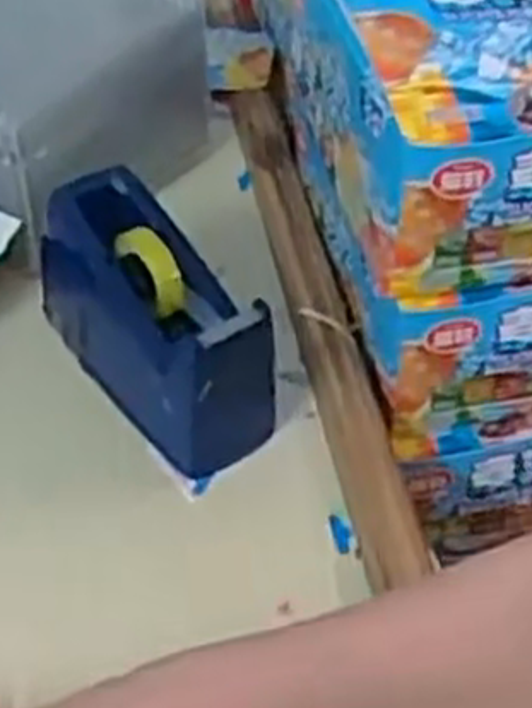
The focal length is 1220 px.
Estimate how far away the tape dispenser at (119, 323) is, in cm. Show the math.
Edges: (49, 197), (270, 438)
Actual span ≈ 15.3 cm
Span in the image = √((270 - 49)² + (438 - 197)²) = 327 px
Distance = focal length × actual span / span in the image = 1220 × 15.3 / 327 = 57.1 cm
